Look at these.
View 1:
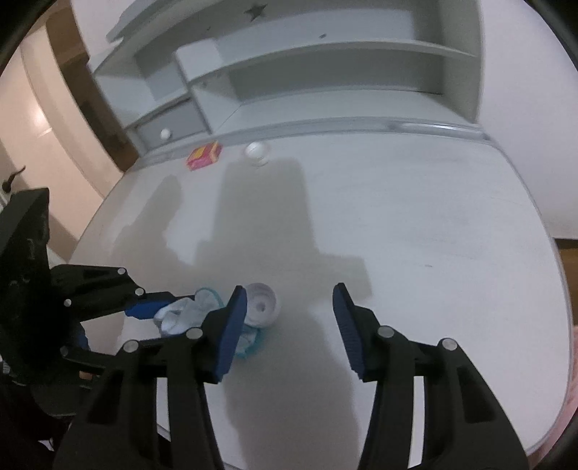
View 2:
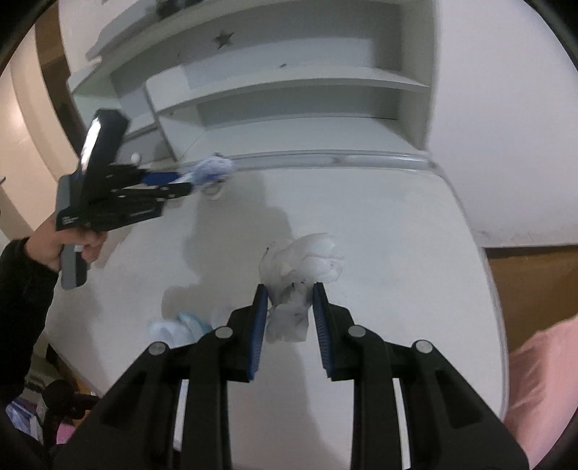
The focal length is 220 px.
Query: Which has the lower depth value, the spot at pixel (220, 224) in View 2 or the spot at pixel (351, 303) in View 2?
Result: The spot at pixel (351, 303) in View 2
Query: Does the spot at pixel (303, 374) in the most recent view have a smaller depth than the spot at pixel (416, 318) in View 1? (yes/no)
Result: No
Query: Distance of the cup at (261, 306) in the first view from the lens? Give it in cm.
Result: 14.5 cm
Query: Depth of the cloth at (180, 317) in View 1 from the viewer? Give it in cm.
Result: 12.6 cm
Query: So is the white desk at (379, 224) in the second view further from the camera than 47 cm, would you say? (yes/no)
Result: No
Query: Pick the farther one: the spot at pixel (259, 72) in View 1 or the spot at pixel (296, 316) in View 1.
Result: The spot at pixel (259, 72) in View 1
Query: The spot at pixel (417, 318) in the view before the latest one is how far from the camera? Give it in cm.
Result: 12.4 cm
